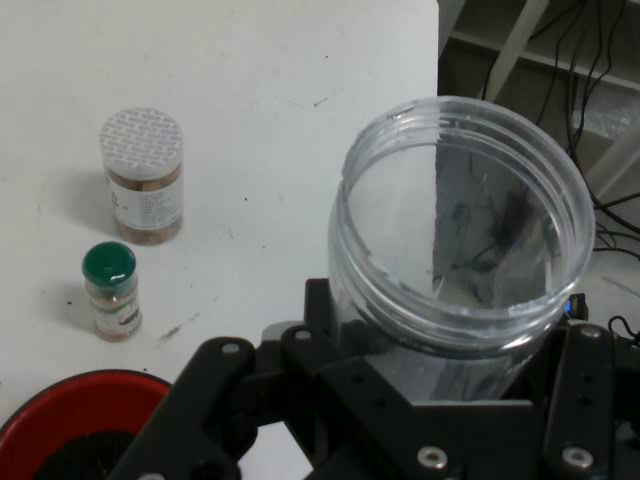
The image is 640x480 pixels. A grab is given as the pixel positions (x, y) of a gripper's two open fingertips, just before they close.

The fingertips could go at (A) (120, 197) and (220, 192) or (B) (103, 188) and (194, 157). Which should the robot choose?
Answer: B

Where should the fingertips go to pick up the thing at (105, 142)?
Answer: [[90, 165], [196, 159]]

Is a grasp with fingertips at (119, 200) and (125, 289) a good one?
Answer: No

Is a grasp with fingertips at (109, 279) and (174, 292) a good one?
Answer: No

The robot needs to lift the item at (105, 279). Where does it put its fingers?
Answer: [[72, 292], [152, 273]]

